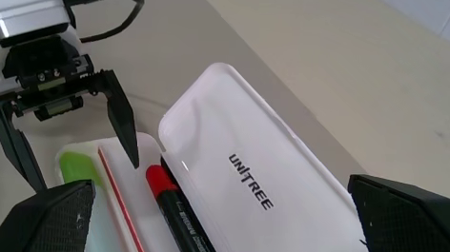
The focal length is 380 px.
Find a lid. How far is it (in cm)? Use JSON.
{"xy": [279, 221], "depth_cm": 24.5}
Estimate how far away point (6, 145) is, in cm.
25.3
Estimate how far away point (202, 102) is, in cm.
31.3
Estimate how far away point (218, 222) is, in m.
0.274
